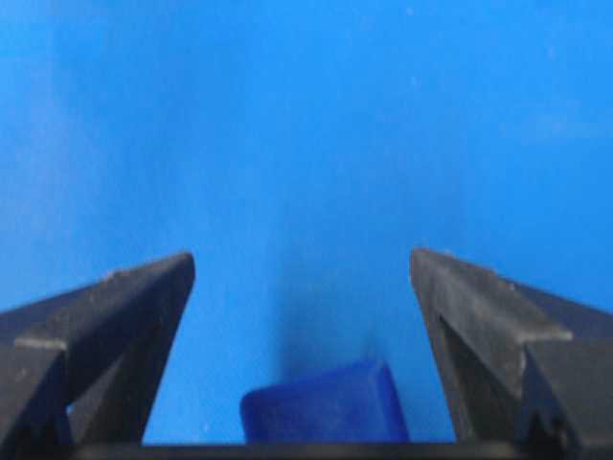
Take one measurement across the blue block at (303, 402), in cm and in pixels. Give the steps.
Physical size ≈ 4.0 cm
Edges: (240, 404), (398, 400)
Size in the image = √((398 - 240)² + (404 - 400)²) = 158 px
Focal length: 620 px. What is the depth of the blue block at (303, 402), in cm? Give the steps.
Depth = focal length · physical size / size in the image = 620 · 4.0 / 158 = 15.7 cm
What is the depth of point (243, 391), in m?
0.204
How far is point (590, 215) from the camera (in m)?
0.215
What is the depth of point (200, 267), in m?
0.217
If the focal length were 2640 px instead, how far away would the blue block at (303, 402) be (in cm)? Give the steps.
Depth = focal length · physical size / size in the image = 2640 · 4.0 / 158 = 66.8 cm
